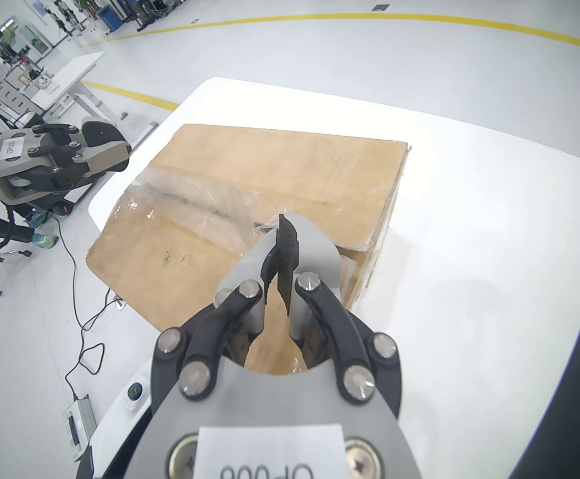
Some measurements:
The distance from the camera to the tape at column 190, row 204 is 24.6 cm.
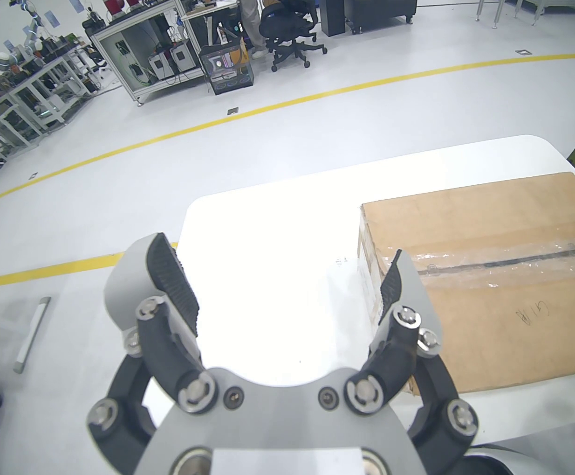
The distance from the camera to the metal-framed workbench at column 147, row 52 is 264.5 cm.
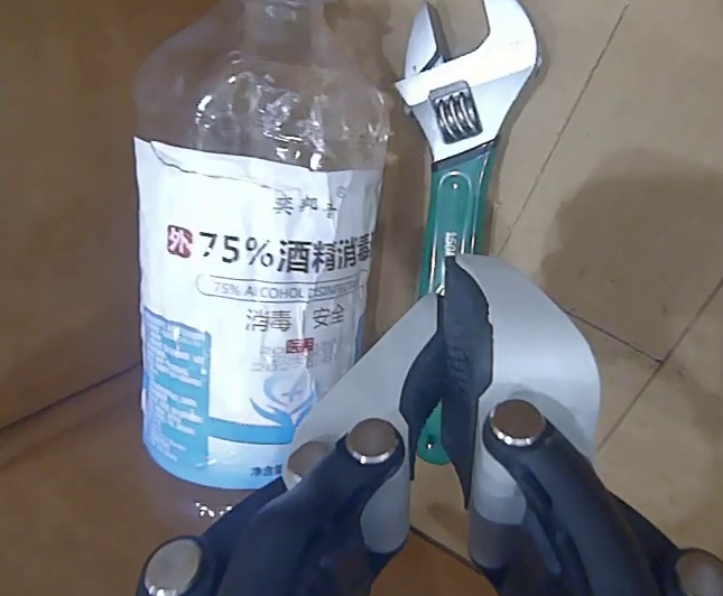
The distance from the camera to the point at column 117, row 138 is 16.9 cm.
